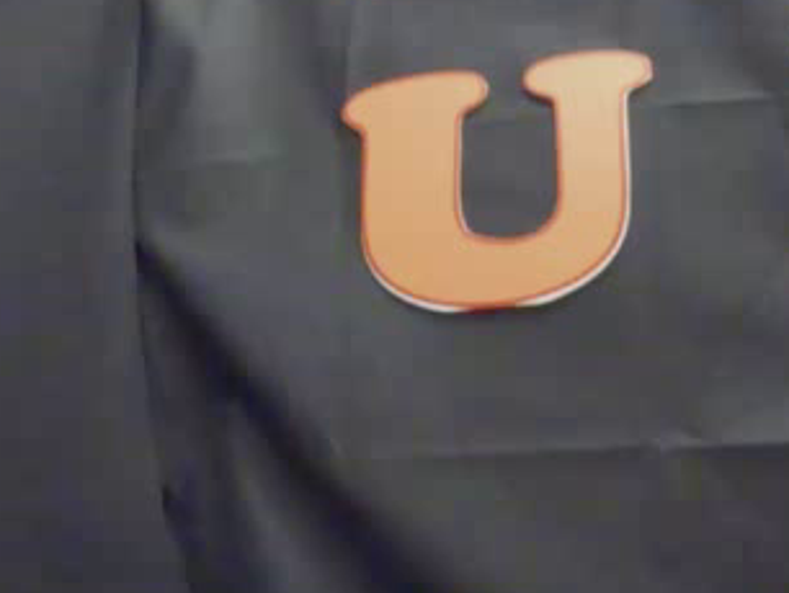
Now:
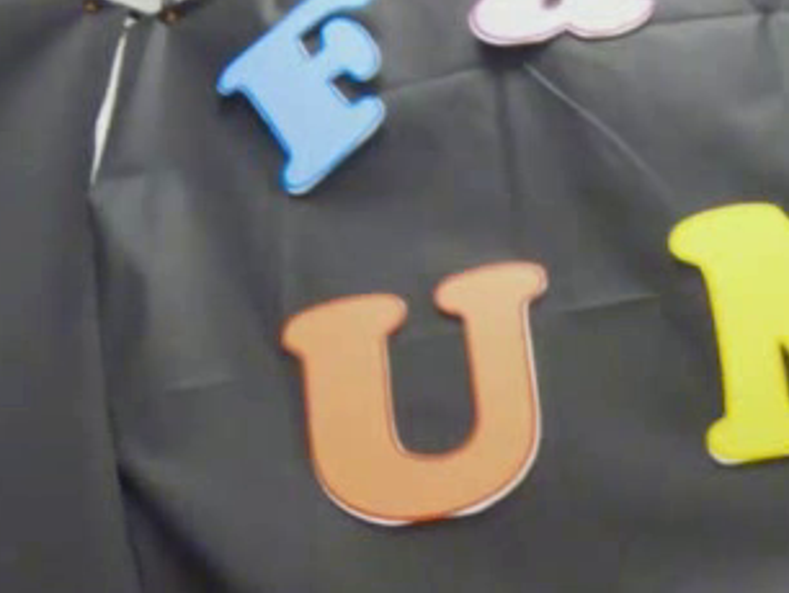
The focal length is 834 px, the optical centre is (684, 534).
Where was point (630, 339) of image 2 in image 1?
[739, 138]
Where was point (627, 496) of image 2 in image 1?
[718, 302]
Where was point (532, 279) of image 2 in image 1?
[636, 69]
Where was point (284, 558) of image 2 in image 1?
[314, 343]
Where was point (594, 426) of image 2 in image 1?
[689, 224]
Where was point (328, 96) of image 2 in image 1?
out of view
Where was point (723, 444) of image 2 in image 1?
out of view
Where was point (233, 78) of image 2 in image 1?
out of view
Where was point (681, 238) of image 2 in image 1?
out of view
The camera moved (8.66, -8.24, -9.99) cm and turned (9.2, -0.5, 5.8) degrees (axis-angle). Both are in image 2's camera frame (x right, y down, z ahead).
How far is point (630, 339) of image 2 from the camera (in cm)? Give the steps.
In image 1: (739, 138)
Lens distortion: too large to triangulate
Depth by eye ≈ 90.4 cm
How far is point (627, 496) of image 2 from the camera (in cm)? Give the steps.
In image 1: (718, 302)
Lens distortion: too large to triangulate
Depth by eye ≈ 91.7 cm
